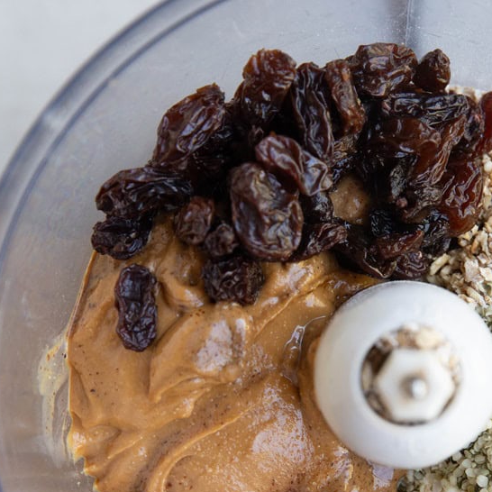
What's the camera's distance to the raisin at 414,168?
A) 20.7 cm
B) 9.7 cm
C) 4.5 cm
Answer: A
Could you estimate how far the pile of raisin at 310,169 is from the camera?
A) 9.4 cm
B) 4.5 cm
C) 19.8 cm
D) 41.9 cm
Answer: C
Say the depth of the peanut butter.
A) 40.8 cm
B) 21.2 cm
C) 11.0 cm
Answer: B
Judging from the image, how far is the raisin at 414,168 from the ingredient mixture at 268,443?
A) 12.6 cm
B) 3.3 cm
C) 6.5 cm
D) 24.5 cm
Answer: C
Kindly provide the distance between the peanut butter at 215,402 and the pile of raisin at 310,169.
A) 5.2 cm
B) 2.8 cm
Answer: A
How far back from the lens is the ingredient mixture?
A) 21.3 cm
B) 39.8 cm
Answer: A
